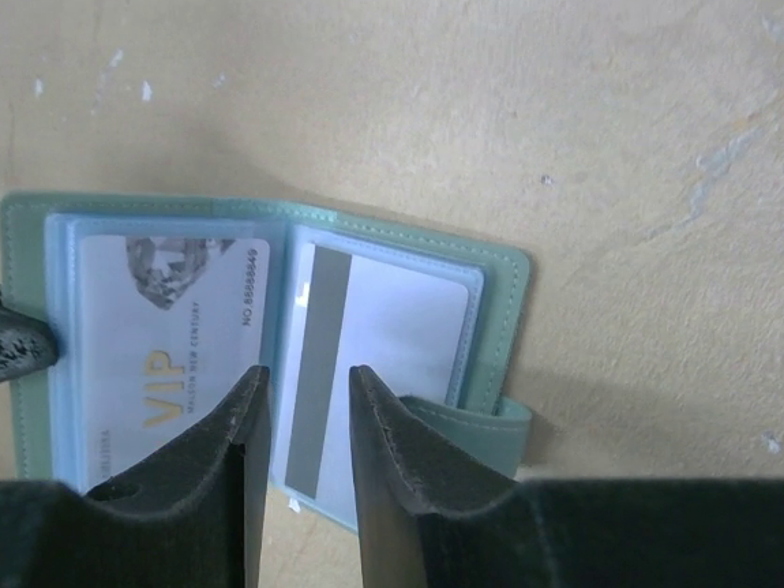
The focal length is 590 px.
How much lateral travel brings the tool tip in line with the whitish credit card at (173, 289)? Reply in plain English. Looks like 39 millimeters left.
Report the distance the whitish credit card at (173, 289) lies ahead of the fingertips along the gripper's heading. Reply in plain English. Approx. 32 millimeters.
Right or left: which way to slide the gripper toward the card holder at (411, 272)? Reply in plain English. Hmm, right.
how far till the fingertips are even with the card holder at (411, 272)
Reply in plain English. About 33 millimeters.
